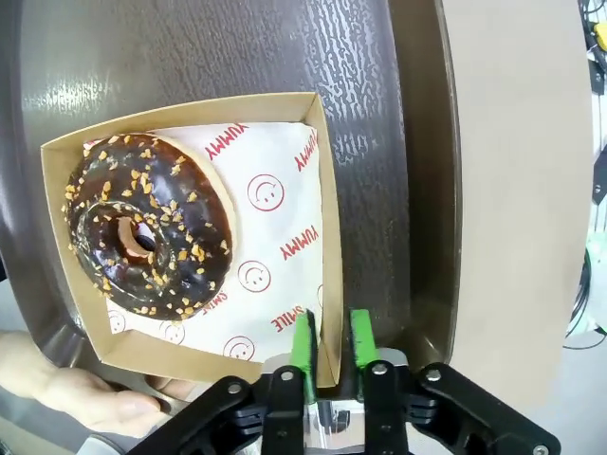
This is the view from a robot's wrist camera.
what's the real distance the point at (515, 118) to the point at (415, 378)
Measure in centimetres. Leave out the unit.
37.6
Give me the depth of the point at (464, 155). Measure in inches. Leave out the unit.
14.3
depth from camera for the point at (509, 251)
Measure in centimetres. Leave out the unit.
39.4
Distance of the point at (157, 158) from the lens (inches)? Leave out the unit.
5.1
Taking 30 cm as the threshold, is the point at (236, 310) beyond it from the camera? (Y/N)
N
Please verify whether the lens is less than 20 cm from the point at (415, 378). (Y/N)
Y
